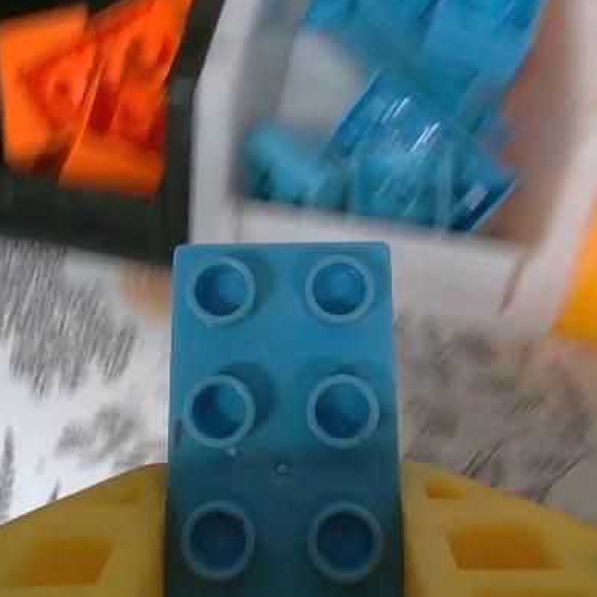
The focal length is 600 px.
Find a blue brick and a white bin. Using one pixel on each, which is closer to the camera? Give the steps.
Blue brick: pixel (284, 516), depth ≈ 7.6 cm
White bin: pixel (266, 71), depth ≈ 22.6 cm
Comparison: 7.6 < 22.6
Closer to the camera: blue brick
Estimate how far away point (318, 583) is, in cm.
7.4
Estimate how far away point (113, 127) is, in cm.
21.3
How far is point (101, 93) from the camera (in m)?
0.220
